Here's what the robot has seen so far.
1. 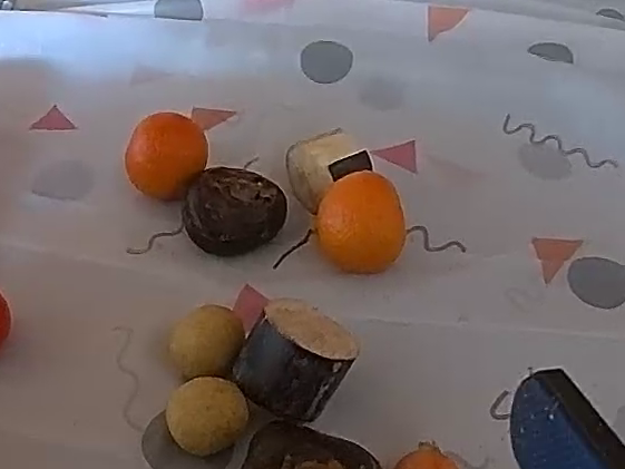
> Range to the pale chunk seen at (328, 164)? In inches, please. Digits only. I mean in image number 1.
11.6
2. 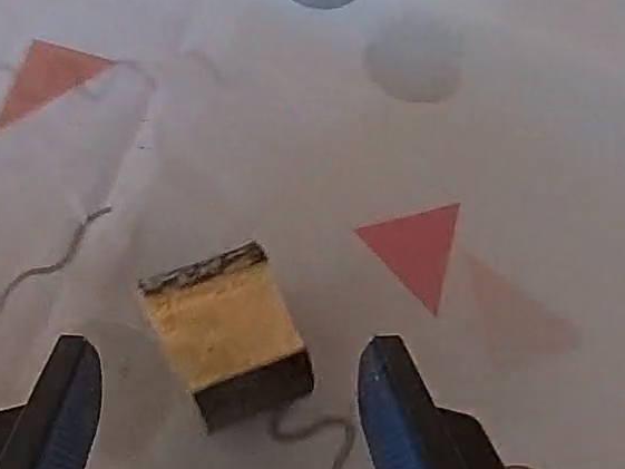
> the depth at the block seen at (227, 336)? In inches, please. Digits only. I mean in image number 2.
4.7
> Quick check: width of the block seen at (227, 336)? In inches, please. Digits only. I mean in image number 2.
0.9
